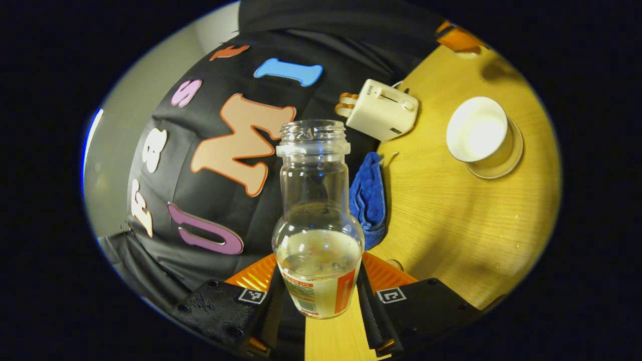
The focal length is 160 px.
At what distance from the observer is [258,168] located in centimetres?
47.2

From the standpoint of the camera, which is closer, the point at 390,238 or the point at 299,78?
the point at 390,238

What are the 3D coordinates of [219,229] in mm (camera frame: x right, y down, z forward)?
(-361, 181, 471)

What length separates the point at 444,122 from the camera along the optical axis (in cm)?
21.8

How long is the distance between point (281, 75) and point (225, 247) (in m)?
0.760

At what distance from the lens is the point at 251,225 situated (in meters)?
0.487

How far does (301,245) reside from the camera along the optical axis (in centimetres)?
8.4

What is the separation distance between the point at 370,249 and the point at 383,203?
11.8cm

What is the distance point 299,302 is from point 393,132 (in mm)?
426

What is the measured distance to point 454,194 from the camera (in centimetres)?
16.5

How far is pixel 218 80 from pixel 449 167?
841 mm

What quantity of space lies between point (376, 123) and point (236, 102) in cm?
48.7

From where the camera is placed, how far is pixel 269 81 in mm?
461

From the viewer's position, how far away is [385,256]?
254 mm

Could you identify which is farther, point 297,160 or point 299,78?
point 299,78

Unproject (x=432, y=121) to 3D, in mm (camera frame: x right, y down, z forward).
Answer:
(243, -157, 261)

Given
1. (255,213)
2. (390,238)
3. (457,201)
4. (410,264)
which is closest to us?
(457,201)

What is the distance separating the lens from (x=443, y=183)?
0.195m

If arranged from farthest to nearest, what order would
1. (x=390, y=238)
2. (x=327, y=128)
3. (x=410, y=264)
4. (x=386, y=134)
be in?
(x=386, y=134), (x=390, y=238), (x=410, y=264), (x=327, y=128)

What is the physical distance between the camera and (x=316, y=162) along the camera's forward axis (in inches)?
3.19

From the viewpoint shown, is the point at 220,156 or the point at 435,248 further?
the point at 220,156

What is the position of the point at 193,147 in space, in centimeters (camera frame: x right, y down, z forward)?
(-47.3, -15.9, 44.6)

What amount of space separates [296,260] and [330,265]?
0.020m
